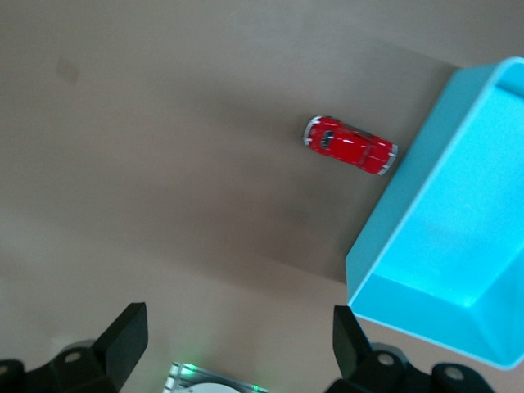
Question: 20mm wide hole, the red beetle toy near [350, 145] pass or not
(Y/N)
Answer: N.

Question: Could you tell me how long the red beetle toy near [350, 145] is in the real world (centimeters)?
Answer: 11.5

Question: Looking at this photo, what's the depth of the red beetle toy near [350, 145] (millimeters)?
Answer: 379

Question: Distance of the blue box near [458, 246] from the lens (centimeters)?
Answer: 45.4

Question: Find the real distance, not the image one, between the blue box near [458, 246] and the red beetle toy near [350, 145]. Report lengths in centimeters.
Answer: 23.3

